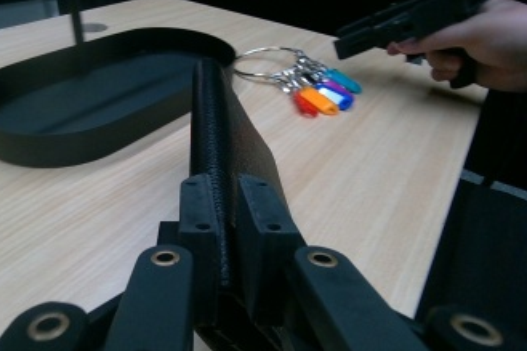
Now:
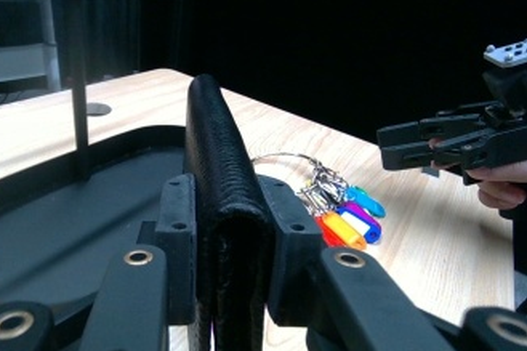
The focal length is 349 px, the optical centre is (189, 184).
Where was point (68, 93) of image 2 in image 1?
[66, 17]
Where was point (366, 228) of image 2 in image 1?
[340, 98]
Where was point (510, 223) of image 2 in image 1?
[484, 90]
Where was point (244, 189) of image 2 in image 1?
on the gripper
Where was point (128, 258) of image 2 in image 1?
on the gripper
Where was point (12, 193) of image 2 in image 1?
[21, 80]
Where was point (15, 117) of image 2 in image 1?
[19, 36]
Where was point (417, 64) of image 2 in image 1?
out of view
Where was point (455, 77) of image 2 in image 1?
out of view
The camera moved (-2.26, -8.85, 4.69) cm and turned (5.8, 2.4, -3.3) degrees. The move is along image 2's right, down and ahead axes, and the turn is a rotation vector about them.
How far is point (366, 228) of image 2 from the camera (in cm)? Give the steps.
Same point in image 1: (340, 98)
Lens distortion: small
With the camera's turn undone = (340, 98) rotated by (-5.8, -2.4, 3.3) degrees = (324, 144)
Disparity in y = 144 - 228 = -84 px
Pixels from centre = 144 - 184 = -40 px
Depth = (focal length * move down - pixels from centre * move ahead) / disparity = (349 * (-8.85) - (-40) * 4.69) / (-84) = (-3088.65 - (-187.6)) / (-84) = -2901.05 / (-84) = 34.5 cm
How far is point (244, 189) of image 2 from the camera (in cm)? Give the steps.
Same point in image 1: it moves with the camera, so can't triangulate
Estimated depth ~ 8.5 cm
